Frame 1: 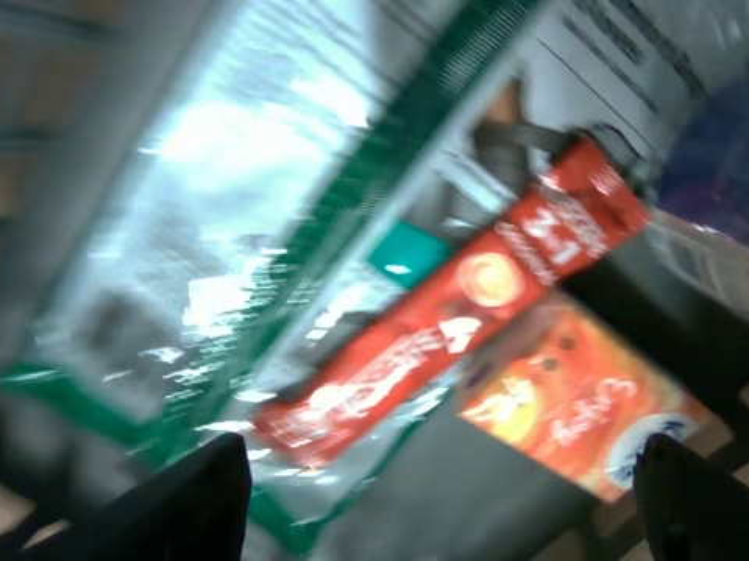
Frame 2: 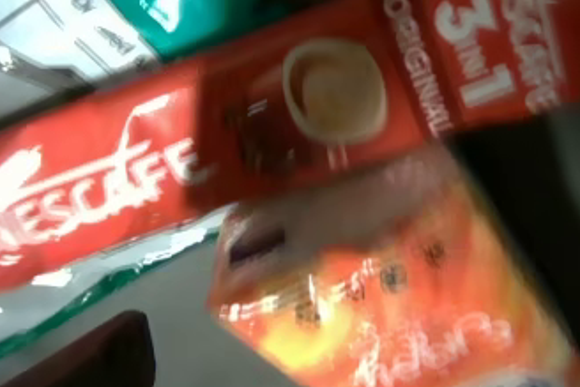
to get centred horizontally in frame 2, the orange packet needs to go left.
